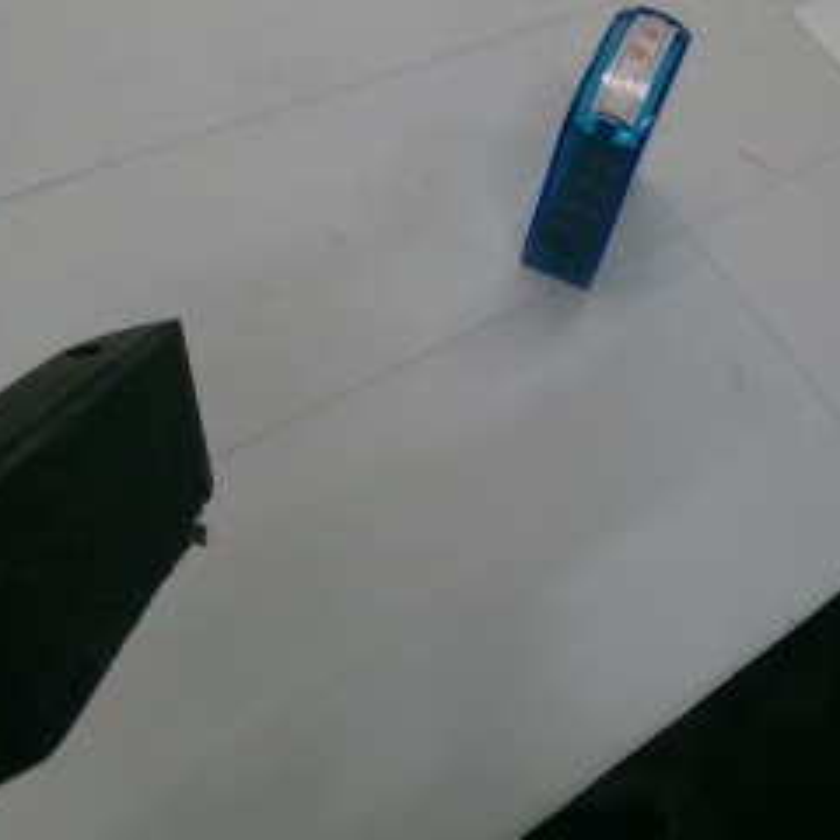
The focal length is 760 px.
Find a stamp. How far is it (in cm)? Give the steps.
Pixel: (600, 148)
Opposite edges: (562, 126), (640, 157)
Span in pixels = sqrt((640 - 562)^2 + (157 - 126)^2) = 84 px
True span: about 1.9 cm
Depth = focal length * true span / span in pixels = 760 * 1.9 / 84 = 17.2 cm
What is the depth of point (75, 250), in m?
0.192
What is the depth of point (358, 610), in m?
0.167
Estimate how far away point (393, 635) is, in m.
0.166
